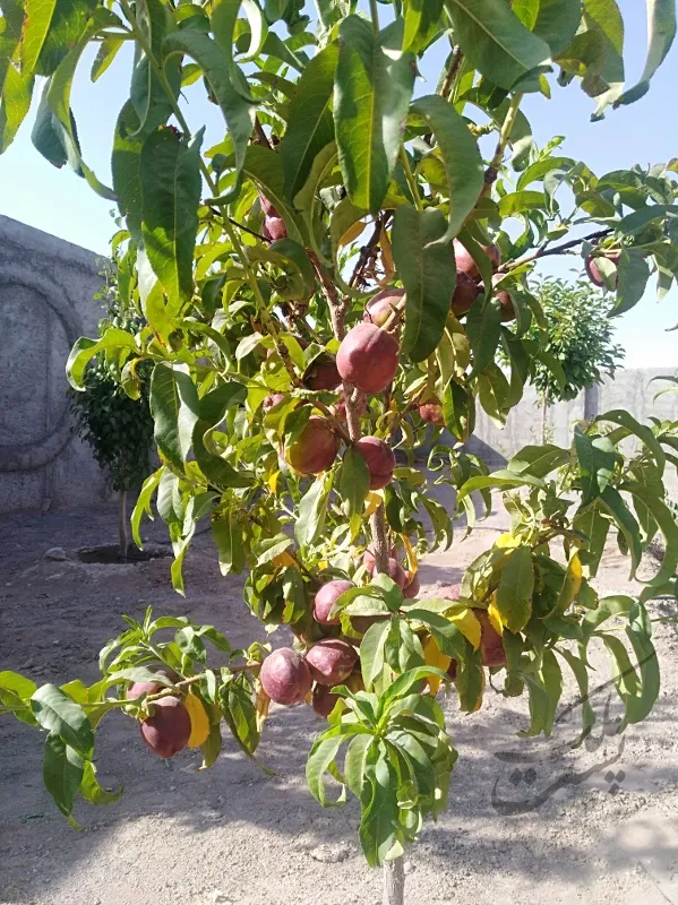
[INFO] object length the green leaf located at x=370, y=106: 5.1 inches
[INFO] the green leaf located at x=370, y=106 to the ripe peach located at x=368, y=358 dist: 12.0 inches
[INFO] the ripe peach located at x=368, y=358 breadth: 2.3 inches
